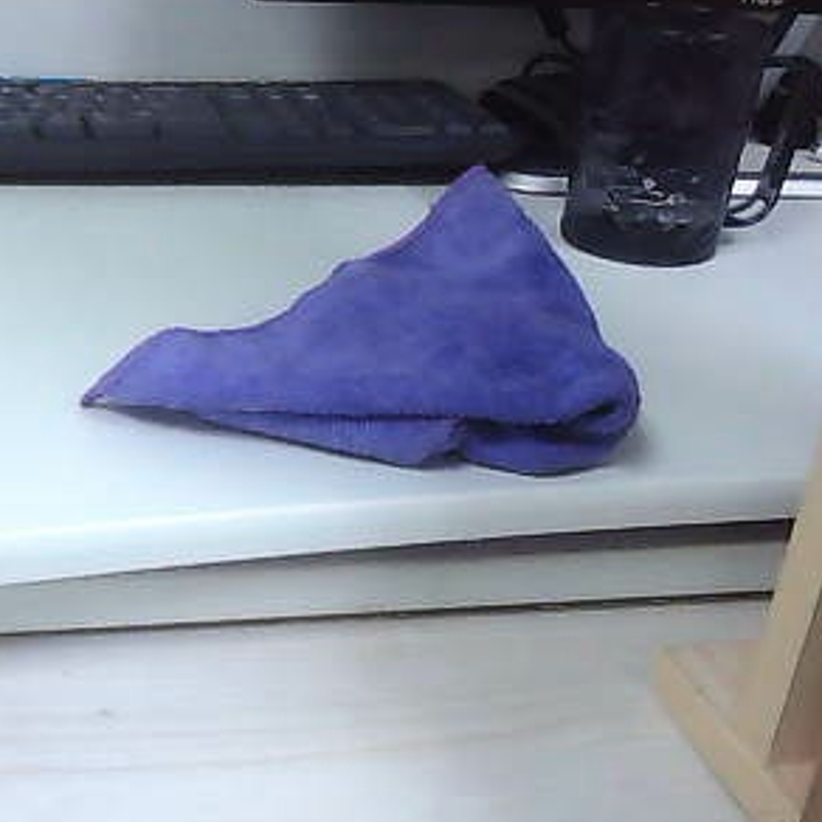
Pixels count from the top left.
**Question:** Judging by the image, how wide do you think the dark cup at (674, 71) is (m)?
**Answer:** 0.069m

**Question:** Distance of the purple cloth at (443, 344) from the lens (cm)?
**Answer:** 39.9cm

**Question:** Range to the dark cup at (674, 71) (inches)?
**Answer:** 21.2in

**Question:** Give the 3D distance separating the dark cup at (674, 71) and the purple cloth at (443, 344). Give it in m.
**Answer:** 0.227m

